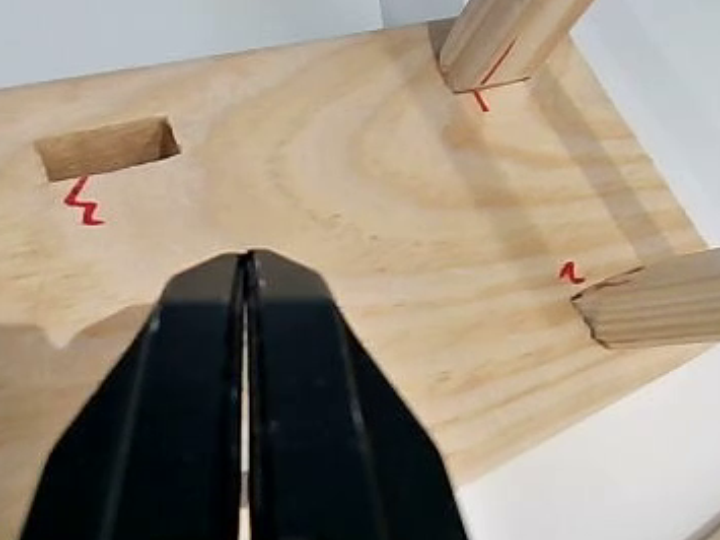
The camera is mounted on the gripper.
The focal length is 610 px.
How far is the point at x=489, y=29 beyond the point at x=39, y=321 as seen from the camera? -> 6.7 cm
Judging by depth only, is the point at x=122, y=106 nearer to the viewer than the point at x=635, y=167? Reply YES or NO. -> YES
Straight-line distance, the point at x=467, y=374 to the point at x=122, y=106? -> 11.8 cm
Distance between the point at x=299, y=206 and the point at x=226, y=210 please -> 2.2 cm
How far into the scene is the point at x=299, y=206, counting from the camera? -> 17.1 cm
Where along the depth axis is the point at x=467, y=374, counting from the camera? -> 17.5 cm
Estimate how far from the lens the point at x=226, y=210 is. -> 16.0 cm
